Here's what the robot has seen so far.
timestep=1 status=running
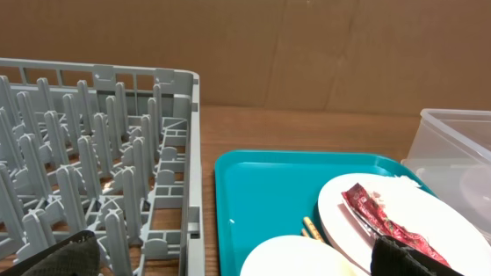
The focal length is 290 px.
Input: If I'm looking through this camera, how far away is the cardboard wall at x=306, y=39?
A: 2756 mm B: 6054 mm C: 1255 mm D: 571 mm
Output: D
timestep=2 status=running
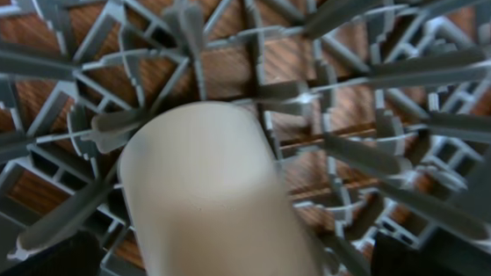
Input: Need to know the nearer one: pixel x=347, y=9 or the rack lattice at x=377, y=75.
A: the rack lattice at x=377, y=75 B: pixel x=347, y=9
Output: B
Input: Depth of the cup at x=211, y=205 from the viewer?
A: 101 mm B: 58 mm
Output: A
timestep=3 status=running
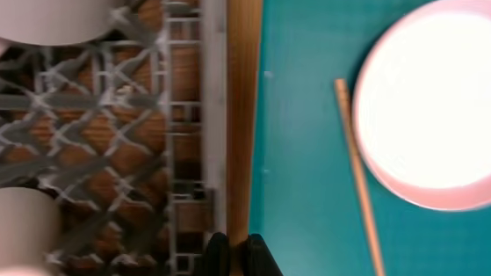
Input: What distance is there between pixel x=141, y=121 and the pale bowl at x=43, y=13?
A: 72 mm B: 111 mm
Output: B
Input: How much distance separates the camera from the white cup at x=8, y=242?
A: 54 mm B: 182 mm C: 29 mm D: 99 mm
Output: B
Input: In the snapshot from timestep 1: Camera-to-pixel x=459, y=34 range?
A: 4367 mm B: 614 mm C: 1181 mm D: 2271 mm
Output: B
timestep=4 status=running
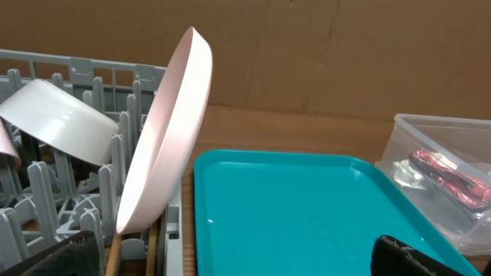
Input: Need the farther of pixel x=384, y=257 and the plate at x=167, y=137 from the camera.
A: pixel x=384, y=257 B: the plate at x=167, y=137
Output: B
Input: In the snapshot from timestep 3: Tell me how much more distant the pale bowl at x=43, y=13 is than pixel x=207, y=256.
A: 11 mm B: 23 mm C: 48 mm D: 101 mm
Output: D
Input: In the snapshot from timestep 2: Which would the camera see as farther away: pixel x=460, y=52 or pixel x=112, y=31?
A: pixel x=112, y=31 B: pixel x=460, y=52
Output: A
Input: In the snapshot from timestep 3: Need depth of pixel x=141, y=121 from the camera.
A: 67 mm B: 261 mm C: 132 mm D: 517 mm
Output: B
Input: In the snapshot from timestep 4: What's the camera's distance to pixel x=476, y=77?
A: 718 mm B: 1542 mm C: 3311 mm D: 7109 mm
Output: A
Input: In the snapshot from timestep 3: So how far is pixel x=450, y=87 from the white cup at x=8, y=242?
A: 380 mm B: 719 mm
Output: A
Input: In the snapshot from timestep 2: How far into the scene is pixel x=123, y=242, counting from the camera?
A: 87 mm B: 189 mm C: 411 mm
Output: B
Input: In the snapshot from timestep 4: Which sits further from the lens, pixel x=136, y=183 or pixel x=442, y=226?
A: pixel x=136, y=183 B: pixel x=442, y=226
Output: B
